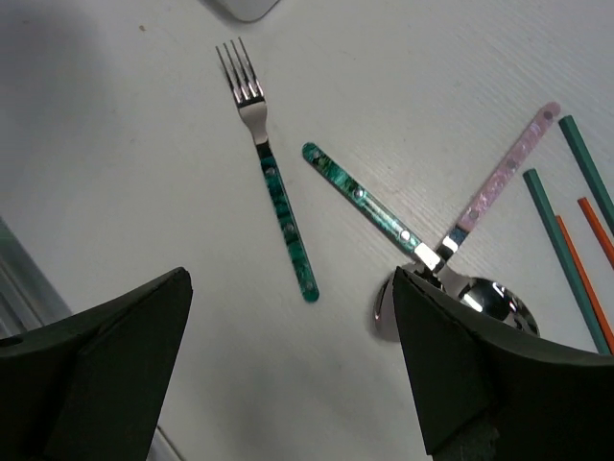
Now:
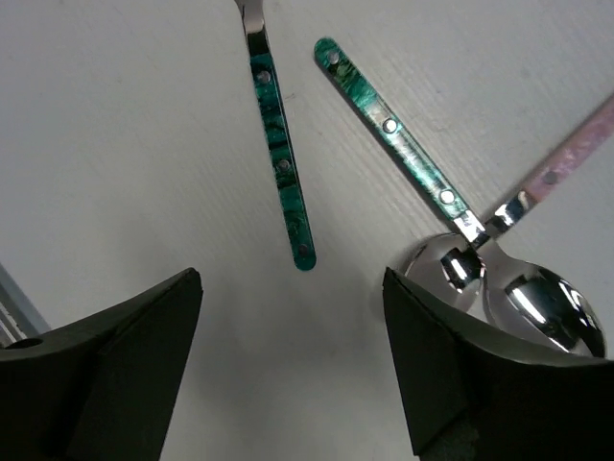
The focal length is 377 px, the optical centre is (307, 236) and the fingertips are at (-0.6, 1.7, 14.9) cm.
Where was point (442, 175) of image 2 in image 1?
[399, 221]
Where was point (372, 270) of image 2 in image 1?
[362, 298]
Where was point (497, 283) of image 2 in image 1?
[453, 292]
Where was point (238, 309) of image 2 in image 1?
[263, 339]
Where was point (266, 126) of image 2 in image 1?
[274, 203]
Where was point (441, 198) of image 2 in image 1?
[402, 237]
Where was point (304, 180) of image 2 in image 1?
[304, 237]
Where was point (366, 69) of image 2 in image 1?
[338, 159]
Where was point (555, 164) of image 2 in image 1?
[475, 205]
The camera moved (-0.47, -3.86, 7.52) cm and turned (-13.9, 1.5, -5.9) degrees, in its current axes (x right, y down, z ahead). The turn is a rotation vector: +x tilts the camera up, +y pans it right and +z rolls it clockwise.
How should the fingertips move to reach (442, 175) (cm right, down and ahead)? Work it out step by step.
In image 1: (399, 221)
Lens distortion: small
With the camera's turn undone = (399, 221) rotated by (13.9, -1.5, 5.9) degrees = (398, 137)
Parallax in x = 398 - 442 = -44 px
Pixels from centre = 398 - 307 = 91 px
Depth = (focal length · move right - pixels from centre · move ahead) / parallax = (377 · (-0.47) - 91 · 7.52) / (-44) = (-177.19 - 684.32) / (-44) = -861.51 / (-44) = 19.6 cm
Right of the camera = (x - centre x) · depth / focal length = (442 - 307) · 19.6 / 377 = 7.0 cm
Down from the camera = (y - centre y) · depth / focal length = (175 - 236) · 19.6 / 377 = -3.2 cm
Offset = (right, down, depth) - fingertips = (7.0, -3.2, 19.6) - (-0.6, 1.7, 14.9) = (7.6, -4.9, 4.7) cm
Between the fingers? no
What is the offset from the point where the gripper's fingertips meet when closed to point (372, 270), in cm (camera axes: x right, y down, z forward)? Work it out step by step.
In image 1: (362, 298)
Lens distortion: small
With the camera's turn undone = (362, 298) rotated by (13.9, -1.5, 5.9) degrees = (349, 211)
Parallax in y = 211 - 270 = -59 px
Pixels from centre = 211 - 236 = -25 px
Depth = (focal length · move down - pixels from centre · move ahead) / parallax = (377 · (-3.86) - (-25) · 7.52) / (-59) = (-1455.22 - (-188)) / (-59) = -1267.22 / (-59) = 21.5 cm
Right of the camera = (x - centre x) · depth / focal length = (372 - 307) · 21.5 / 377 = 3.7 cm
Down from the camera = (y - centre y) · depth / focal length = (270 - 236) · 21.5 / 377 = 1.9 cm
Offset = (right, down, depth) - fingertips = (3.7, 1.9, 21.5) - (-0.6, 1.7, 14.9) = (4.3, 0.2, 6.6) cm
Between the fingers? no
